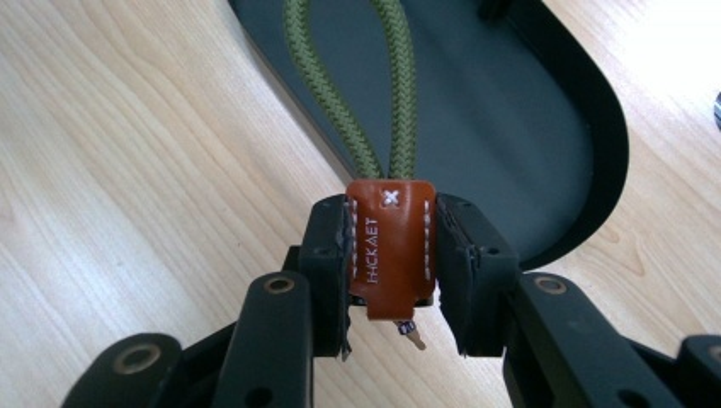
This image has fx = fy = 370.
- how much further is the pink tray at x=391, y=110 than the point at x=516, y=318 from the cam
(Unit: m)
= Not in view.
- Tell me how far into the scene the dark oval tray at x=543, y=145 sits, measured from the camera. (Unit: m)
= 0.239
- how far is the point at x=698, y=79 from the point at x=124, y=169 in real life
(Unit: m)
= 0.383
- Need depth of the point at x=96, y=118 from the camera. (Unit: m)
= 0.238
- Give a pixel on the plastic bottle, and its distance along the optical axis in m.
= Plastic bottle not found.
